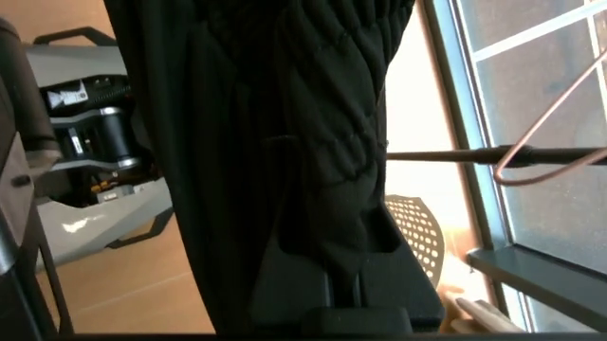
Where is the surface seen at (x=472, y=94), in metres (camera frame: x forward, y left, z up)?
(1.189, -0.671, 0.288)

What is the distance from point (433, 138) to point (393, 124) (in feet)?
0.599

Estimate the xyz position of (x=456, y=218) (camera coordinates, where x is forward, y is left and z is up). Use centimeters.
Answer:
(127.9, -65.5, -21.2)

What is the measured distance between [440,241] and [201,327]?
897 mm

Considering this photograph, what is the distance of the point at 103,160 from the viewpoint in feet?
2.719

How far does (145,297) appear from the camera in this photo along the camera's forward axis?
43.07 inches

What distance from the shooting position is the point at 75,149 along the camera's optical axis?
0.749m

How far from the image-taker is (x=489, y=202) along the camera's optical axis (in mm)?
1236

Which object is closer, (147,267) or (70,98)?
(70,98)

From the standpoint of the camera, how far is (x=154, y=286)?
3.597 ft

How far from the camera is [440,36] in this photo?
1.160 meters

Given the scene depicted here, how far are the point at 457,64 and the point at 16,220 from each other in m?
1.320

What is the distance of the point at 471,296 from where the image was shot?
4.308 ft

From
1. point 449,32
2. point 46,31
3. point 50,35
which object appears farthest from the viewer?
point 449,32

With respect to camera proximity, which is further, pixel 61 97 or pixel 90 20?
pixel 90 20

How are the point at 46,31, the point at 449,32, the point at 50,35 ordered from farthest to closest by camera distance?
the point at 449,32 > the point at 46,31 > the point at 50,35

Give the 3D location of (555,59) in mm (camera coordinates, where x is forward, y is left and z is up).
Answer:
(882, -741, 317)

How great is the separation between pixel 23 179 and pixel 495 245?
1480 millimetres

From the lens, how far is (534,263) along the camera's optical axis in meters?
1.090

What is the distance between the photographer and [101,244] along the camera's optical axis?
833 mm

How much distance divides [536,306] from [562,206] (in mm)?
481

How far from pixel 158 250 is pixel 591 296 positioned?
1363 millimetres
